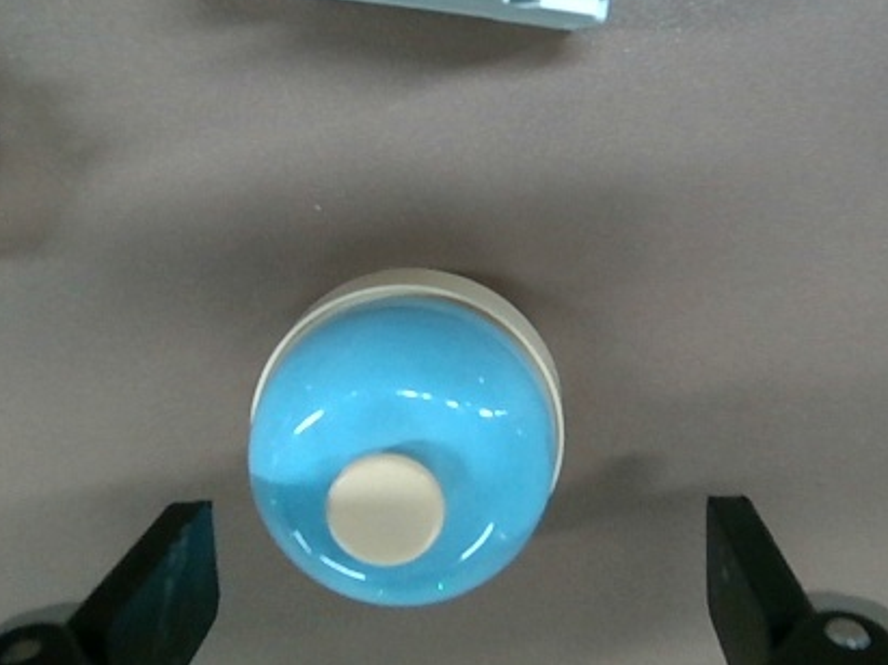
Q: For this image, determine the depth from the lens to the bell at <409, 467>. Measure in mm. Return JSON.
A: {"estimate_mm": 142}
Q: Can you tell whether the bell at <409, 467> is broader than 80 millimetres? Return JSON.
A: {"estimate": false}
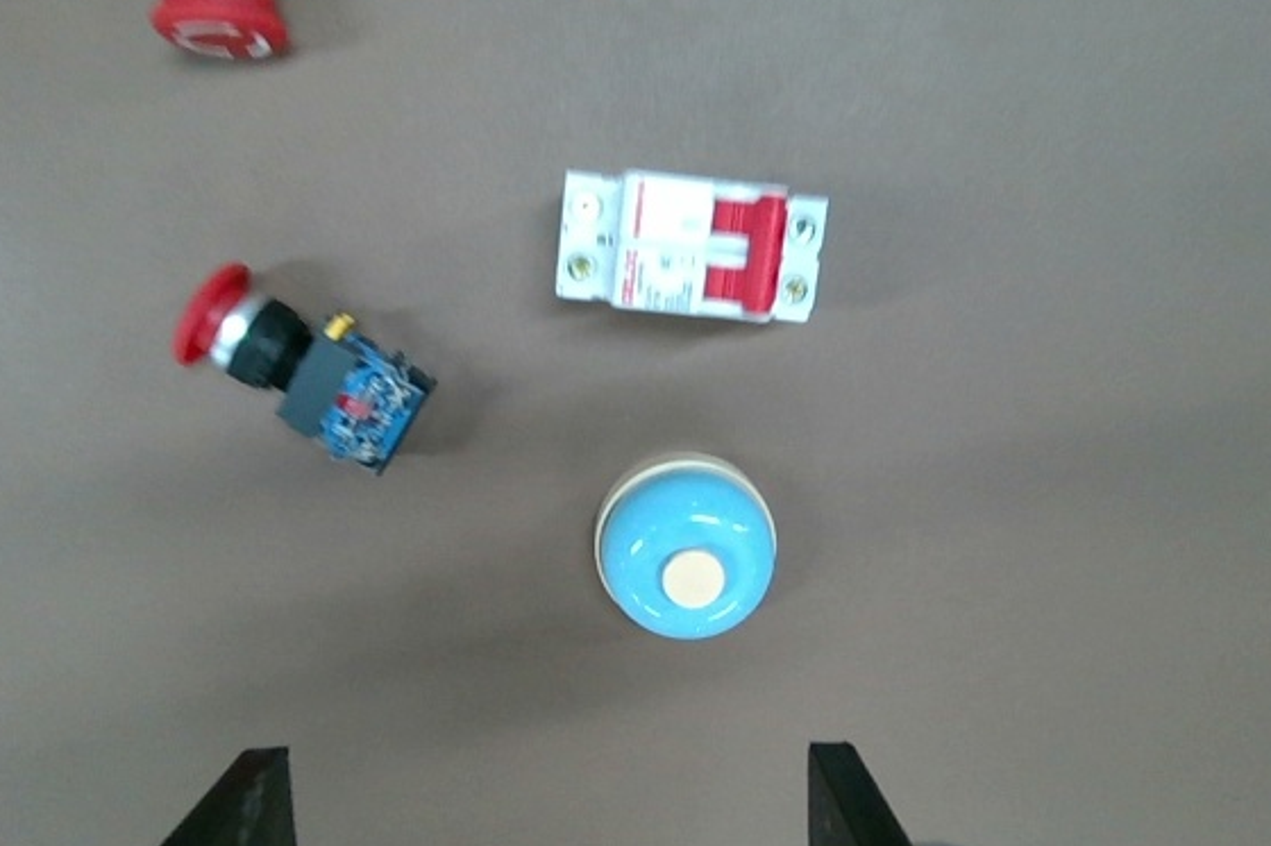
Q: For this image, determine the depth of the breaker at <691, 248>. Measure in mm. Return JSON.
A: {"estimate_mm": 235}
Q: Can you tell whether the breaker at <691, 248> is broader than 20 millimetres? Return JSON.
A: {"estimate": true}
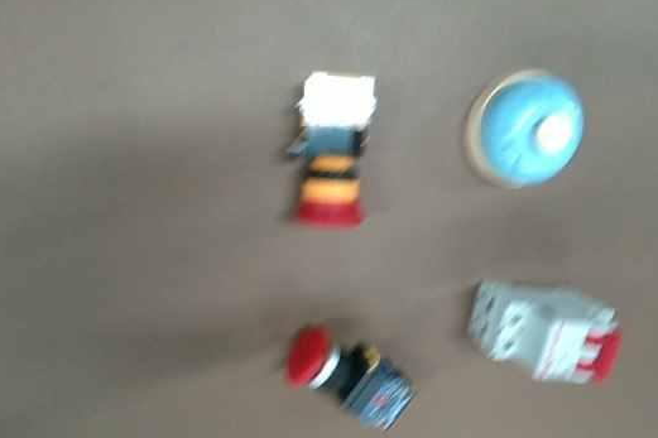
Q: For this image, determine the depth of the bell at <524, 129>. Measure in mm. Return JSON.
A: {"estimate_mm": 267}
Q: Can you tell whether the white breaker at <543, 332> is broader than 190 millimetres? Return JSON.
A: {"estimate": false}
